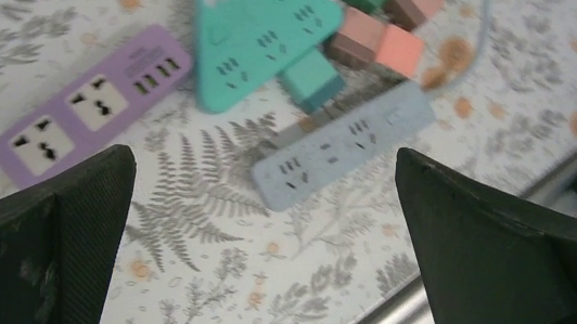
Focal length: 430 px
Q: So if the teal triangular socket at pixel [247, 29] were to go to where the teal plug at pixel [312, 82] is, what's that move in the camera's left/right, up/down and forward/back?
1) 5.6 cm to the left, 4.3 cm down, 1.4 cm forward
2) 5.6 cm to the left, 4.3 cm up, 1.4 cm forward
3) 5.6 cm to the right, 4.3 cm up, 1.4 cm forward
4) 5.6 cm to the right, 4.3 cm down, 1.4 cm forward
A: 4
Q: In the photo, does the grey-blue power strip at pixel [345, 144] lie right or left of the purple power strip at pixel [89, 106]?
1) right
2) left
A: 1
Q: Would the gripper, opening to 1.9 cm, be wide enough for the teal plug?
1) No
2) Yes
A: 1
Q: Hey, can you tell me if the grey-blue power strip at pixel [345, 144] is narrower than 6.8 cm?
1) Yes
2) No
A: 1
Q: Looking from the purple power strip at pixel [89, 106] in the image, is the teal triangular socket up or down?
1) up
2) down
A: 1
